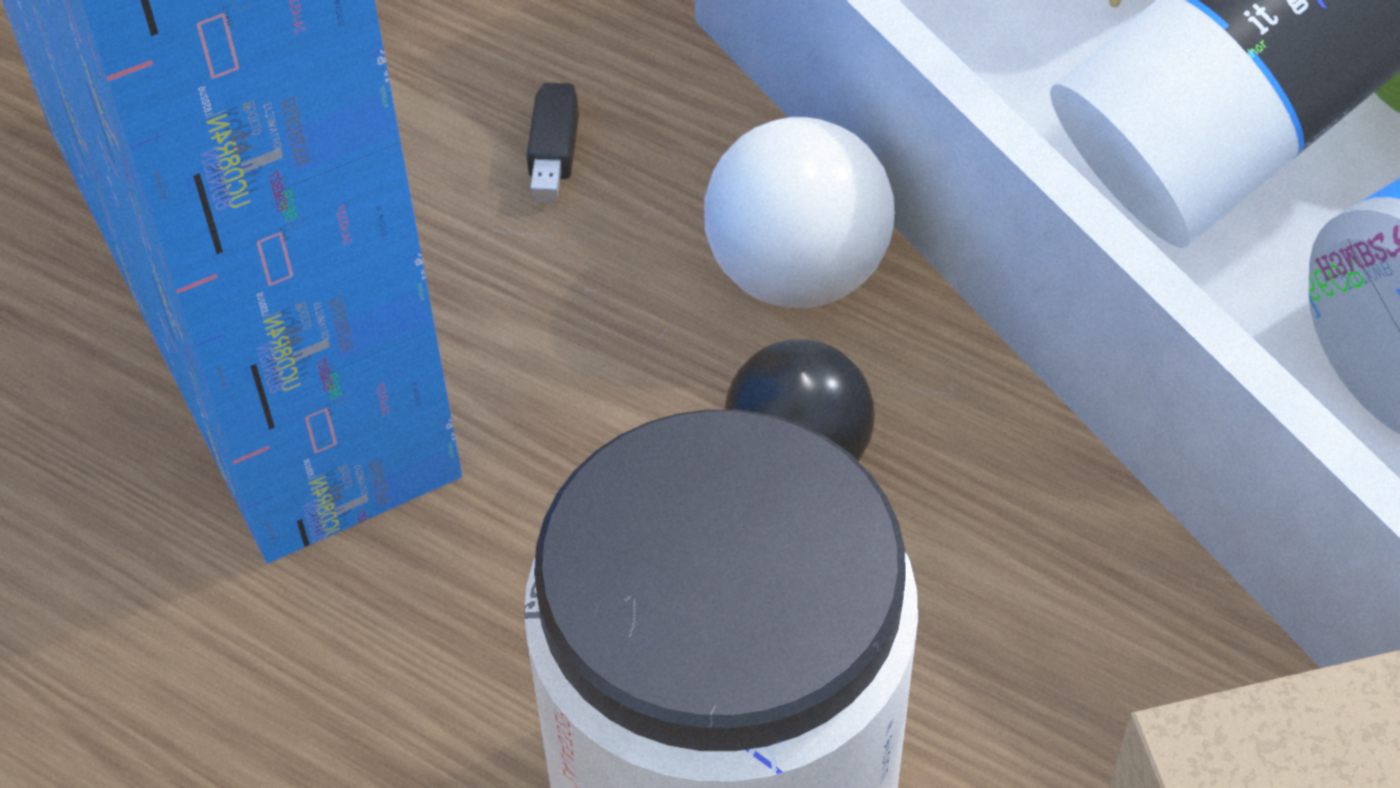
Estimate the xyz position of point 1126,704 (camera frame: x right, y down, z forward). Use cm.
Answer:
(11.5, 8.4, 62.0)

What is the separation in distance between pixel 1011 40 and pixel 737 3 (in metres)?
0.09

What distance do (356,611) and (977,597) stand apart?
17.3 cm

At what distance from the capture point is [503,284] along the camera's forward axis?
0.71 meters

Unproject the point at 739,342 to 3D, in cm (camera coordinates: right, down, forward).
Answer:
(1.2, -1.6, 69.3)

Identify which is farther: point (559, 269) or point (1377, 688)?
point (559, 269)

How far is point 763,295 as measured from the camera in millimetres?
677

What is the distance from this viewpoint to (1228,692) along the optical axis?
0.53m

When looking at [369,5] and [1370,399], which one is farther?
[1370,399]

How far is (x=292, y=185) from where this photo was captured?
540mm

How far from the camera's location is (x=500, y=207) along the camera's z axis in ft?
2.38

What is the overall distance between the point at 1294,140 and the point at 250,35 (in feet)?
0.98

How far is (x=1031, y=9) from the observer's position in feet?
2.52

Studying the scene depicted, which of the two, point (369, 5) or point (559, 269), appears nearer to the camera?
point (369, 5)

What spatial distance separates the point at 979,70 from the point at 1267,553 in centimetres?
20.9

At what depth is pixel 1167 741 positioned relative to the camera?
1.722ft

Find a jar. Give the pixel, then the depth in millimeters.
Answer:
(721, 612), 494 millimeters

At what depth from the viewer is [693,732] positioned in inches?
19.02
